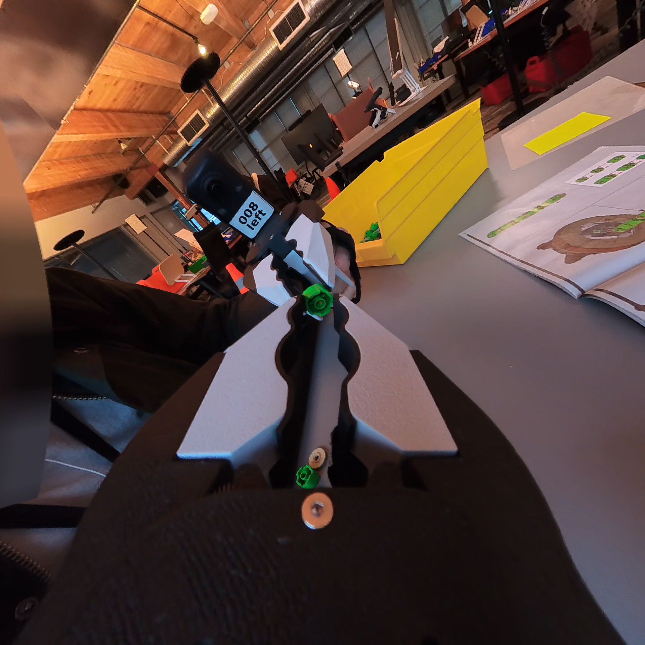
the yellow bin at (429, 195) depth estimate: 39.7cm
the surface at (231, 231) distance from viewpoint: 309.2cm
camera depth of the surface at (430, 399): 7.7cm
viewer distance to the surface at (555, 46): 259.1cm
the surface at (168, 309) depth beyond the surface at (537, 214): 10.0cm
